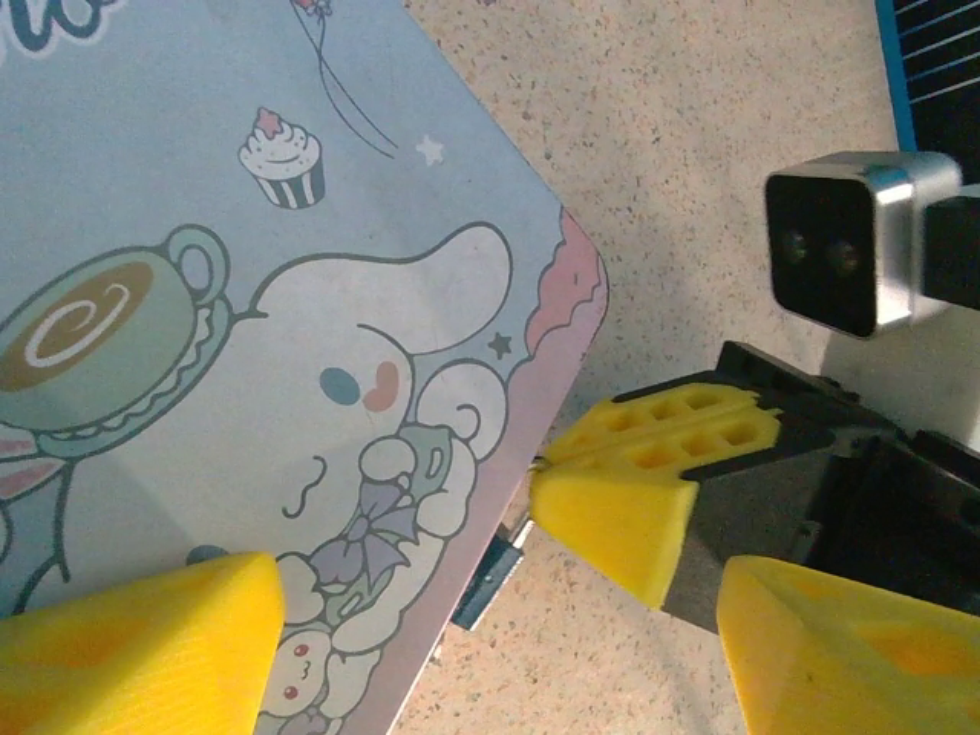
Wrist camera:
Before grasping the box at (230, 307), should you move the gripper right?
Answer: No
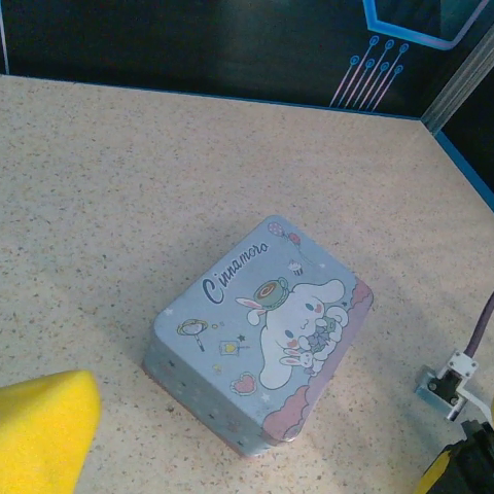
Before grasping the tin box at (269, 340), should you move the gripper right?
Answer: No
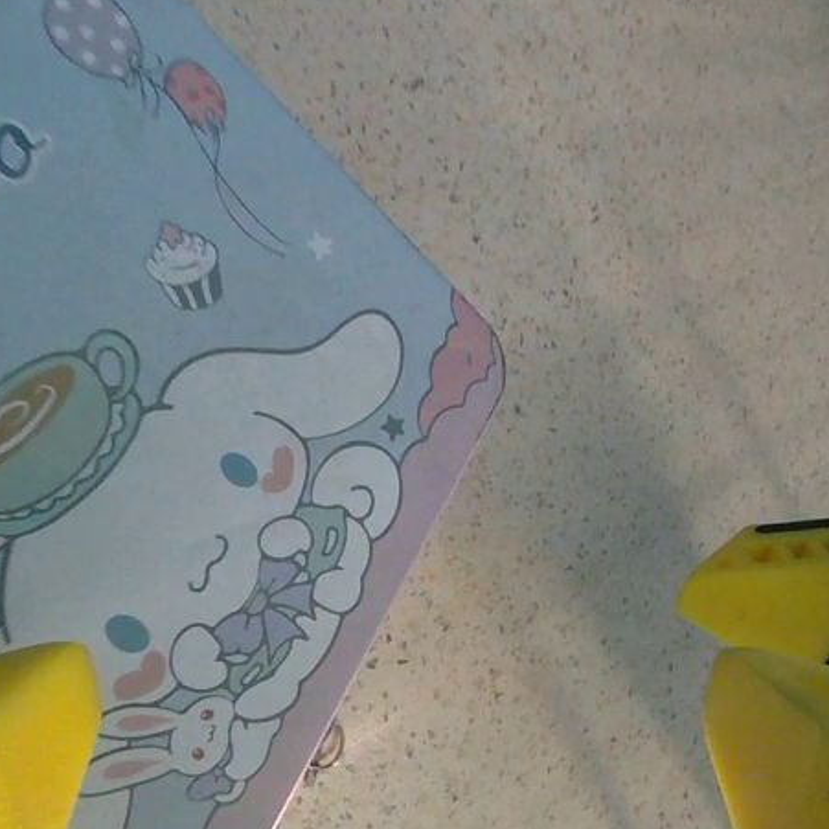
Before grasping the cartoon-printed lid, should you move the gripper right?
Answer: No
